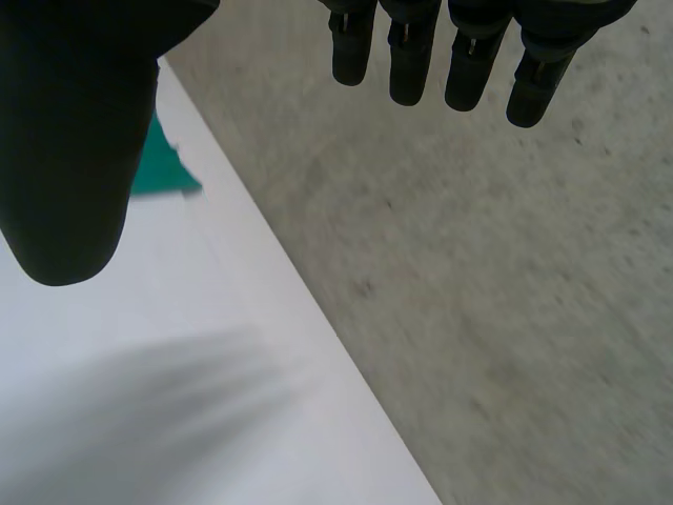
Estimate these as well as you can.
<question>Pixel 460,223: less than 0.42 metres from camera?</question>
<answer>No.</answer>
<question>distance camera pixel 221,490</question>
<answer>0.298 metres.</answer>
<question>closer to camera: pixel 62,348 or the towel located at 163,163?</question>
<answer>Pixel 62,348.</answer>
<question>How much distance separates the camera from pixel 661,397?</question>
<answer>0.439 metres.</answer>
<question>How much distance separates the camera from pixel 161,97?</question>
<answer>0.623 metres.</answer>
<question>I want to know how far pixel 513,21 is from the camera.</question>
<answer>0.521 metres.</answer>
